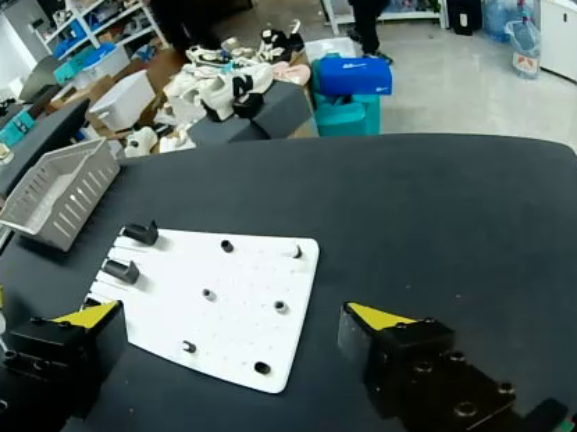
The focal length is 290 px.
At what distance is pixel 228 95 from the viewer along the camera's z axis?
0.76 metres

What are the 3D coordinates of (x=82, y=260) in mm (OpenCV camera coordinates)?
(-335, 80, 394)

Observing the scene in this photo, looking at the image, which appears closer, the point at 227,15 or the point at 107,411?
the point at 107,411

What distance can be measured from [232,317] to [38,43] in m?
5.62

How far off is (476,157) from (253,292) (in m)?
0.32

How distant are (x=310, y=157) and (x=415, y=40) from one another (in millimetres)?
2522

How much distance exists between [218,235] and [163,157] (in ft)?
0.86

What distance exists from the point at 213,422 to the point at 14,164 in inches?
63.20

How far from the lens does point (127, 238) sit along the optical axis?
38.4 centimetres

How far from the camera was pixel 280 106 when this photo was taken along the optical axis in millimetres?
768

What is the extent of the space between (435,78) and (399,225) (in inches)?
76.50

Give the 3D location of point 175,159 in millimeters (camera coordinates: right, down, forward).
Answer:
(-201, -103, 494)

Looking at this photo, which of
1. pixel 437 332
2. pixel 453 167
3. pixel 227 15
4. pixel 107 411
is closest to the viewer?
pixel 437 332

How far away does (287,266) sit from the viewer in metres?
0.30

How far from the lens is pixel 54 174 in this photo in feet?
2.04

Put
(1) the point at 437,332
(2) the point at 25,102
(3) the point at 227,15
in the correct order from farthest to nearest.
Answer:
(3) the point at 227,15 > (2) the point at 25,102 > (1) the point at 437,332

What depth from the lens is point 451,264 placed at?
256 millimetres

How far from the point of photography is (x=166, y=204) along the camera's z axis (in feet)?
1.38

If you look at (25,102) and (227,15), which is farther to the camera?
(227,15)

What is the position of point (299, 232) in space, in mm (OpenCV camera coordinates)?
(13, 19, 328)

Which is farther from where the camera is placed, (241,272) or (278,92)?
(278,92)

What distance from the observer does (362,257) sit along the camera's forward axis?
0.949ft

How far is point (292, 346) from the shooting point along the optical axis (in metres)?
0.24
